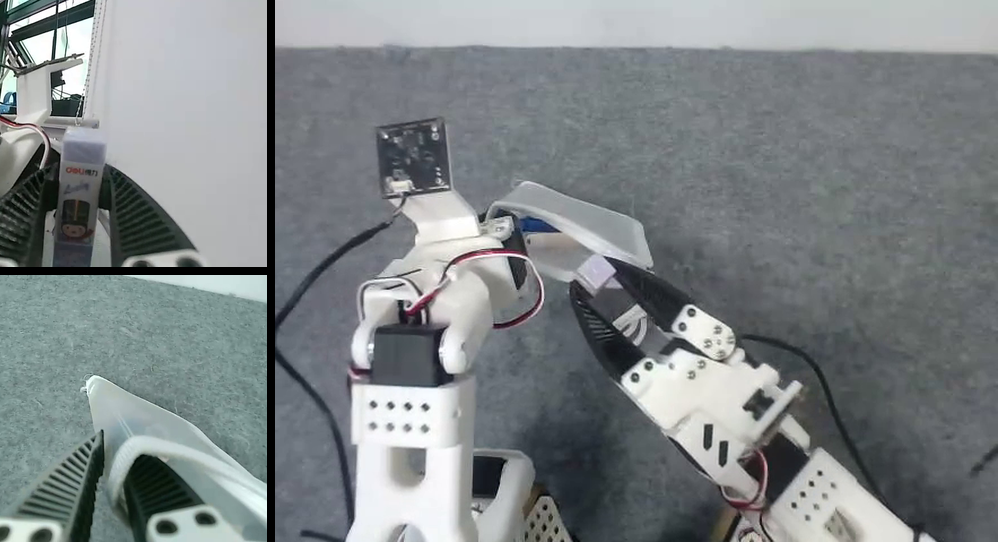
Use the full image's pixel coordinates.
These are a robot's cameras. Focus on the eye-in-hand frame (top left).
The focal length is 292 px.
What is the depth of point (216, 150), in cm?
49.8
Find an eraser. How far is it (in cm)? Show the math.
Location: (77, 216)
Endpoints: (58, 196), (98, 200)
Size in the image = √((98 − 58)² + (200 − 196)²) = 40 px
True size ≈ 1.6 cm
Distance from the camera = focal length × true size / size in the image = 292 × 1.6 / 40 = 11.7 cm
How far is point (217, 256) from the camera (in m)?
0.469
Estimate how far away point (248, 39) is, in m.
0.485
